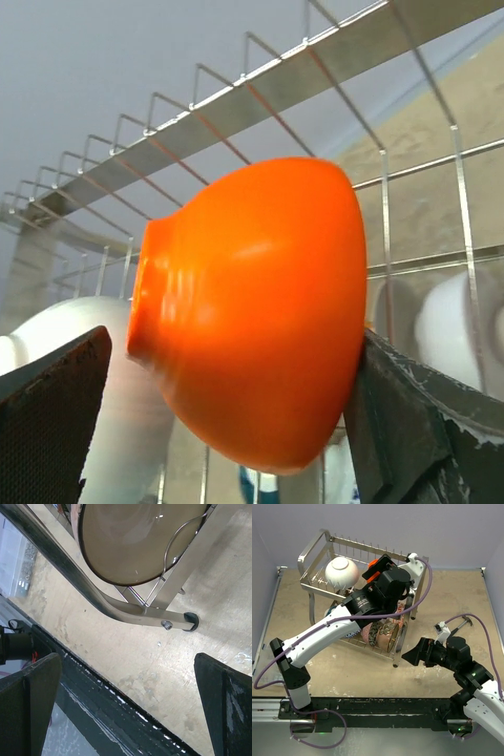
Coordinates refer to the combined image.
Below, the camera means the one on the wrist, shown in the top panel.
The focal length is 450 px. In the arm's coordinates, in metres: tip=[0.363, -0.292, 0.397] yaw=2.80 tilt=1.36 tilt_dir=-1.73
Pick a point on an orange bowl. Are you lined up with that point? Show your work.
Orange bowl: at (253, 304)
Going straight down, the gripper lands at: (229, 332)
Gap right in the image ~ 0.027 m
Gap up in the image ~ -0.002 m
Image right, in the arm's axes = (cos(yaw), sin(yaw)) = (cos(2.80), sin(2.80)) = (-0.942, 0.335)
Image up, in the arm's axes = (-sin(yaw), cos(yaw)) = (-0.335, -0.942)
Move = gap right * image right + gap up * image up = 0.027 * (-0.942, 0.335) + (-0.002) * (-0.335, -0.942) = (-0.025, 0.011) m
Target = tip + move = (0.363, -0.292) + (-0.025, 0.011) = (0.338, -0.281) m
Distance to move = sqrt((-0.025)**2 + 0.011**2) = 0.027 m
Lined up (within 0.02 m)? 0.027 >= 0.02, so no
